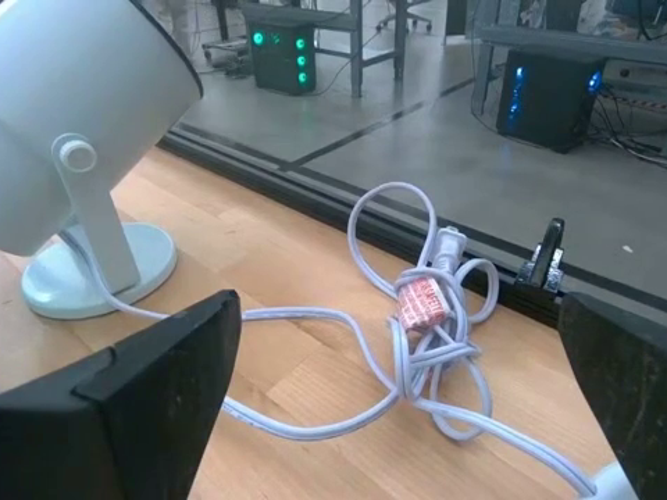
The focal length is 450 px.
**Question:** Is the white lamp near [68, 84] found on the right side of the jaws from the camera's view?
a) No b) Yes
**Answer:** a

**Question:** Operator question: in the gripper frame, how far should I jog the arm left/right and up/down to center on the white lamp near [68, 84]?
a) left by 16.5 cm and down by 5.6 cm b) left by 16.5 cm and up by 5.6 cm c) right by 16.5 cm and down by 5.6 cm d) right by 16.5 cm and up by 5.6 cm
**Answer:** b

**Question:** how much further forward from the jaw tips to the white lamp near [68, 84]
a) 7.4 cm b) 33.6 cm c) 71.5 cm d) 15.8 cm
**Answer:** d

